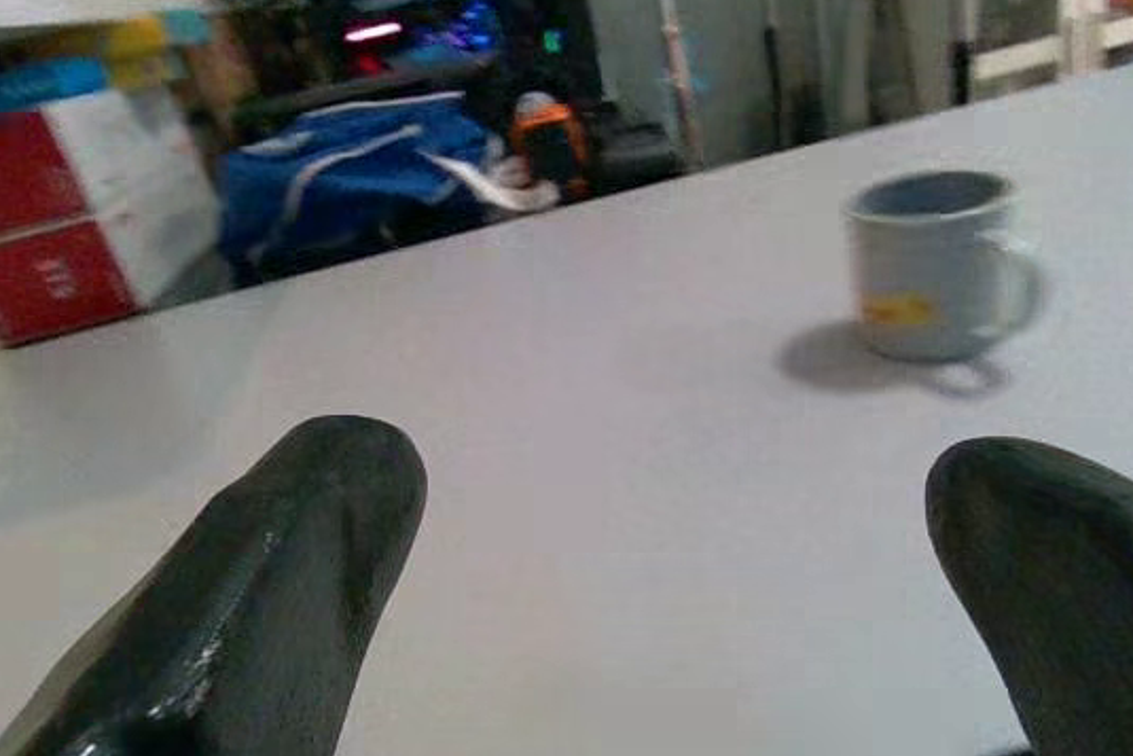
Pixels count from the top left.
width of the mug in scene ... 3.4 inches
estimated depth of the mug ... 15.2 inches
